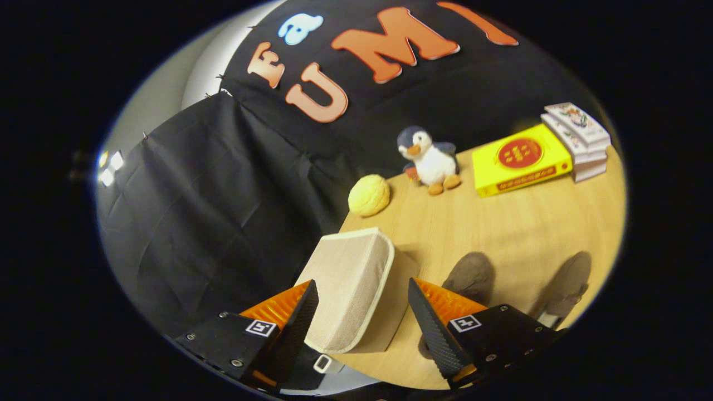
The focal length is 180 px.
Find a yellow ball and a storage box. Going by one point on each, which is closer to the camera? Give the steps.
Yellow ball: at (369, 195), depth ≈ 62.1 cm
Storage box: at (348, 289), depth ≈ 25.4 cm
Depths: 25.4 < 62.1
Closer to the camera: storage box
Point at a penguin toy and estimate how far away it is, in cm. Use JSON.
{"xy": [430, 159], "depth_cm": 48.7}
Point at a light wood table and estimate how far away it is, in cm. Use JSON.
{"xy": [501, 233], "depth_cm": 30.0}
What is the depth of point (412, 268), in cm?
35.5
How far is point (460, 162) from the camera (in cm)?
53.8
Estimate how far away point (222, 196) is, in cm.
76.9
